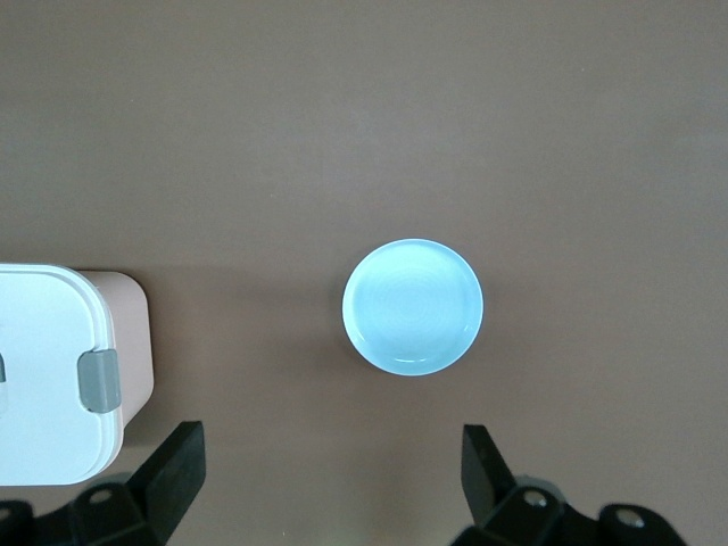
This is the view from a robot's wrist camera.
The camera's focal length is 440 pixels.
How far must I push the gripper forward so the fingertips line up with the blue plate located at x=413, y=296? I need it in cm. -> 42.8 cm
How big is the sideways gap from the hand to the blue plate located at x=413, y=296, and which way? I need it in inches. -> Right: 3.0 in
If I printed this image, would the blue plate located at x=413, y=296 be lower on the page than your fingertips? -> No
